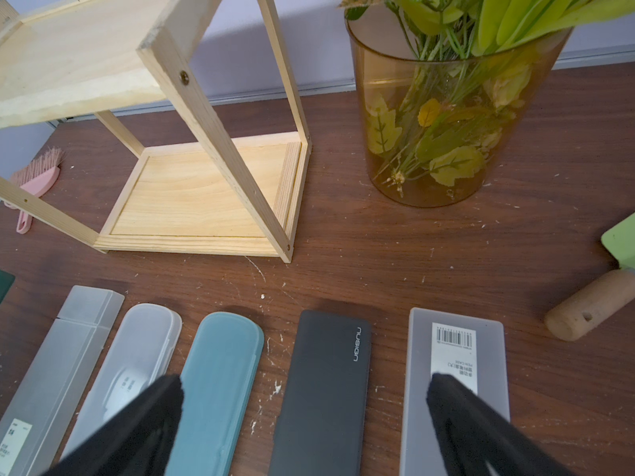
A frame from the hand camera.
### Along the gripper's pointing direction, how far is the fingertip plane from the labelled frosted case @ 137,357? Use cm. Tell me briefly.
Estimated 15.5cm.

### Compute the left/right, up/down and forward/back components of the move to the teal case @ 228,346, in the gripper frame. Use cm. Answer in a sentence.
In the tool frame, the offset from the fingertips to the teal case @ 228,346 is 6.9cm to the left, 13.4cm down and 14.3cm forward.

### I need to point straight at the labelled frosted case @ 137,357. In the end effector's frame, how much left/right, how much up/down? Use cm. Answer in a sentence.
It's 18.0cm to the left and 16.6cm down.

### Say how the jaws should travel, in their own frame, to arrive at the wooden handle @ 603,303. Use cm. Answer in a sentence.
You'd move 23.9cm to the right, 4.5cm down and 10.2cm forward.

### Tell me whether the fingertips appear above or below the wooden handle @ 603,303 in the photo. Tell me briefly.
In the photo, the fingertips are below the wooden handle @ 603,303.

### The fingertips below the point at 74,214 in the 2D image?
Yes.

